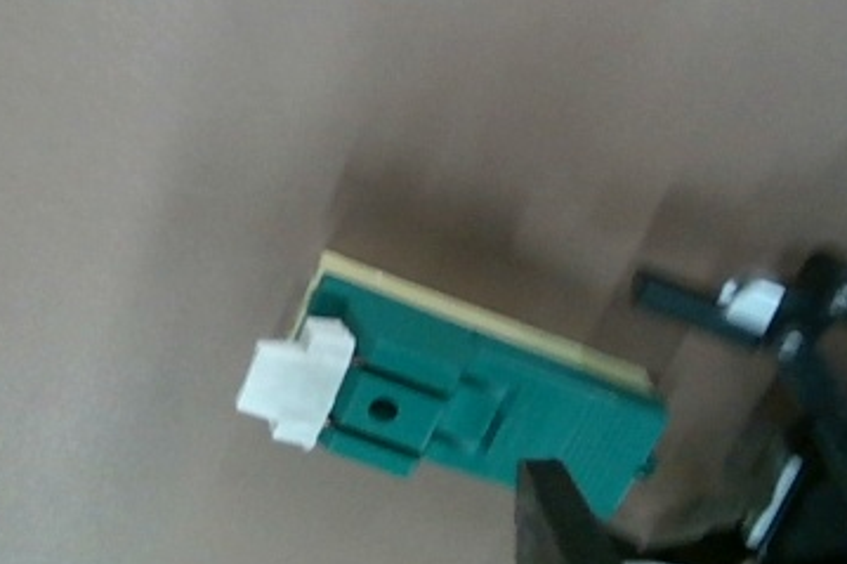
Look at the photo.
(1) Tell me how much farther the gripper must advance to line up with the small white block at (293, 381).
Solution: 9.5 cm
